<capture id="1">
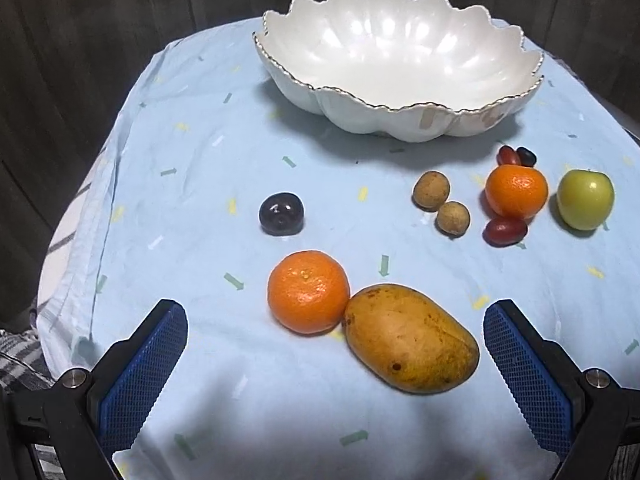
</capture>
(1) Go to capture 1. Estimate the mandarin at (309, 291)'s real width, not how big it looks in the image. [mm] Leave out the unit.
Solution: 43
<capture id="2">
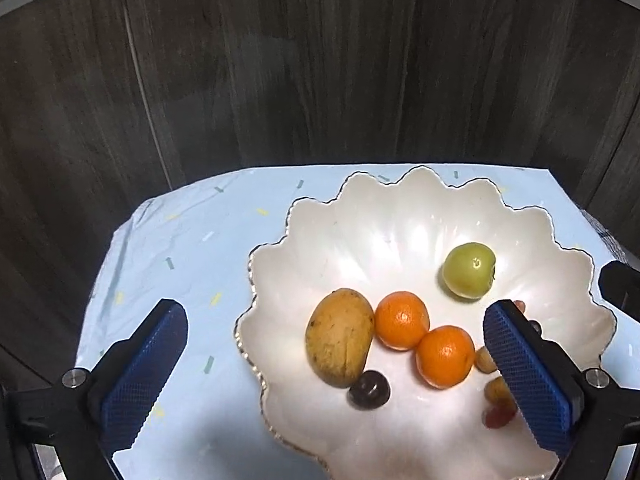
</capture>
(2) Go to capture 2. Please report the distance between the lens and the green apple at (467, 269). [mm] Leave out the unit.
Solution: 278
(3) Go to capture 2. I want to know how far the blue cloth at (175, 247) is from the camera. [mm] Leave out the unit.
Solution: 338
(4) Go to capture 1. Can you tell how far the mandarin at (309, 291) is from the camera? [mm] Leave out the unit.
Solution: 176
